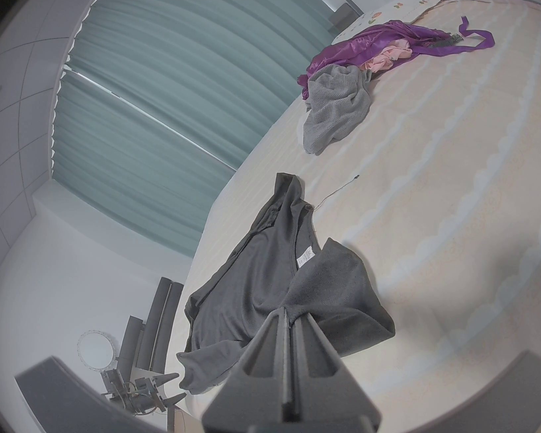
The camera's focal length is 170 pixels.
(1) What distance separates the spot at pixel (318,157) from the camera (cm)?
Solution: 36.0 cm
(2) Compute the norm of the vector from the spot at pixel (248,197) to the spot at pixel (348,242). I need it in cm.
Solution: 50.3 cm
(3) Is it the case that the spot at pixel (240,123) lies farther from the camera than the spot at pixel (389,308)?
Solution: yep
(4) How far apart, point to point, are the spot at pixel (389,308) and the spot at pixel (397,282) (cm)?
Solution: 2.5 cm
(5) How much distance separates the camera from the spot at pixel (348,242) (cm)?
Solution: 19.3 cm
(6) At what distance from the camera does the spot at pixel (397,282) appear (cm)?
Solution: 12.3 cm
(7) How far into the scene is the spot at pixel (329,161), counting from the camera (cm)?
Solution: 31.4 cm
